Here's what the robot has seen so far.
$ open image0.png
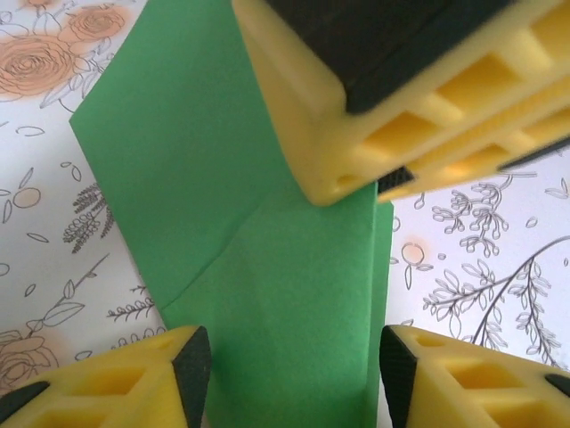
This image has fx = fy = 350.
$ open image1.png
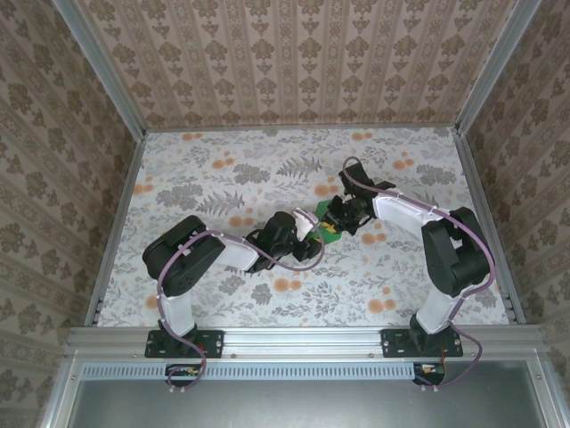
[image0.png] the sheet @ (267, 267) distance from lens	9 cm.
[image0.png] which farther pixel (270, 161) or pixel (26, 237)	Pixel (26, 237).
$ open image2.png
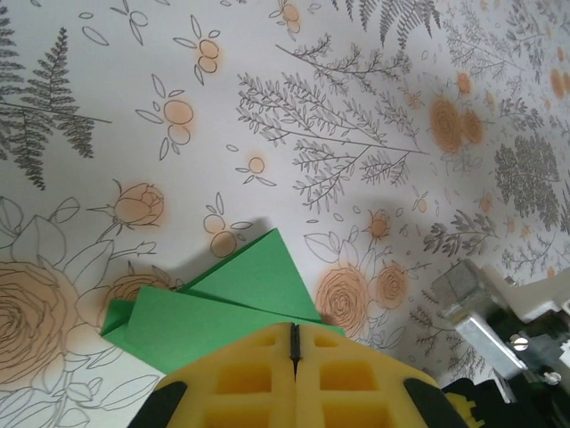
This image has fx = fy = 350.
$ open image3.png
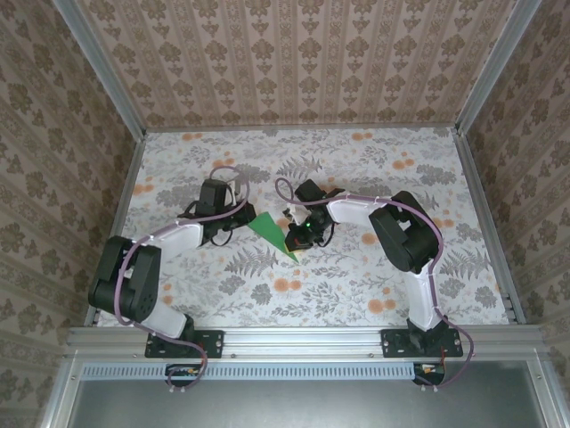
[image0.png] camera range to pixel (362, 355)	8 cm.
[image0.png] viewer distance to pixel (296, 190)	8 cm.
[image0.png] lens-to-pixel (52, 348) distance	11 cm.
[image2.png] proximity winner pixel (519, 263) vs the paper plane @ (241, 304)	The paper plane @ (241, 304).
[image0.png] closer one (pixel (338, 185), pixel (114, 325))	Pixel (338, 185).
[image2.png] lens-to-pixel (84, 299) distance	12 cm.
